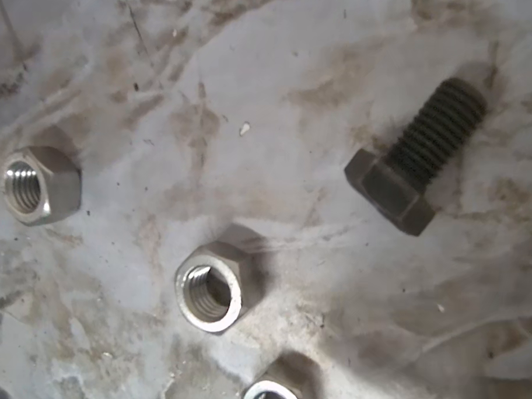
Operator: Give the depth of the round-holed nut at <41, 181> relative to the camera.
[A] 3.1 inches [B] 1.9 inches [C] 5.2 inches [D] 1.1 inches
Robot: C
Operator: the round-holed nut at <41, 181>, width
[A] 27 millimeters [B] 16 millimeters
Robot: A
